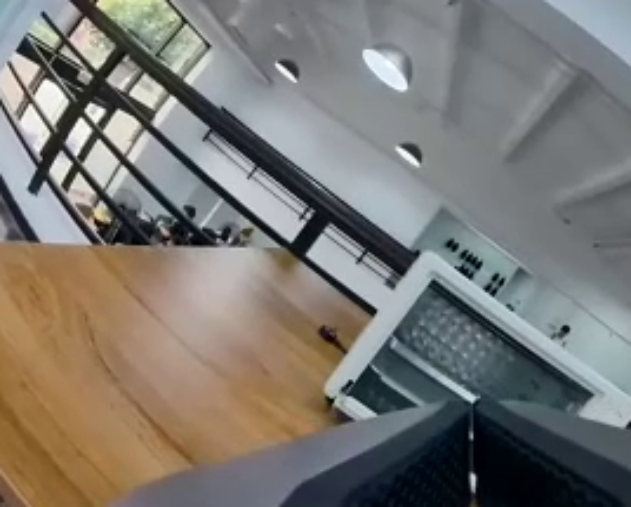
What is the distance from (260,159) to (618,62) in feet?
4.867

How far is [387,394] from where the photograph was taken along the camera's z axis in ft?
1.641

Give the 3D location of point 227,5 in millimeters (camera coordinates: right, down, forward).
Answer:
(-1668, -3781, 5263)

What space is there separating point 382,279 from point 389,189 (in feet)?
5.533

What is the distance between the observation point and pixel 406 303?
47.3 cm

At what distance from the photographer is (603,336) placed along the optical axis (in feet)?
15.460

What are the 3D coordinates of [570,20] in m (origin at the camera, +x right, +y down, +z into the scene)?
(0.927, -0.960, 0.987)

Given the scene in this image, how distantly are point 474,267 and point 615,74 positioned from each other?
5439 millimetres

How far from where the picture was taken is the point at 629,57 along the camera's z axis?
0.909 metres

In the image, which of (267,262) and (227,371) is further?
(267,262)

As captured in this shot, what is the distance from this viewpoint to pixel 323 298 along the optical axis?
101.3 cm

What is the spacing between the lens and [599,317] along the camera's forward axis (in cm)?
477.4

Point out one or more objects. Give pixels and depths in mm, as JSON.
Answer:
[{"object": "oven", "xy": [472, 354], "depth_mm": 667}]

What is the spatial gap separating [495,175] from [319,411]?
20.092 ft

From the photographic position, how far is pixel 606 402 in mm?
384

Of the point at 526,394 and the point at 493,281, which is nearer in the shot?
the point at 526,394

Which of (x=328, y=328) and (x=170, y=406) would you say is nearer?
(x=170, y=406)

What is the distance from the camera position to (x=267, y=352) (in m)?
0.577
